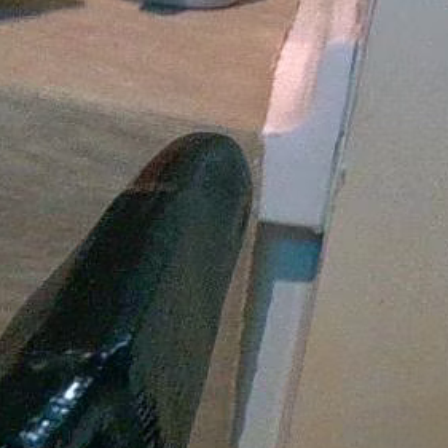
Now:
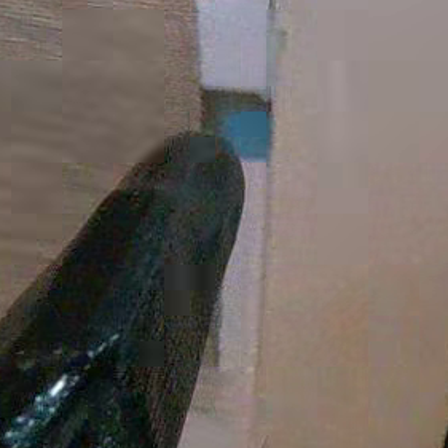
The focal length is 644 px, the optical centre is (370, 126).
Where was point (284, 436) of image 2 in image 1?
out of view
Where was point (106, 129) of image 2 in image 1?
hidden
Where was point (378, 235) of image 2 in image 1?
[414, 364]
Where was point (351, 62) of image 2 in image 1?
[407, 206]
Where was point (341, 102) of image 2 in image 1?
[394, 241]
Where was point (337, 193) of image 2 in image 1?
[378, 323]
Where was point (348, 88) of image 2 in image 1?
[401, 228]
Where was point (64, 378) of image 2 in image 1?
on the gripper
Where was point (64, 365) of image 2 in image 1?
on the gripper
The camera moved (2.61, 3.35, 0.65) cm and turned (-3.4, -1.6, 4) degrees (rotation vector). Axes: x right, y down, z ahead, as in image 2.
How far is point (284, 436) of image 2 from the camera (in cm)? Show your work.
Same point in image 1: out of view, so can't triangulate
Estimated depth: about 29.6 cm
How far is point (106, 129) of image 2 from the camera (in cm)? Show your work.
Same point in image 1: hidden, so can't triangulate
Estimated depth: about 21.9 cm
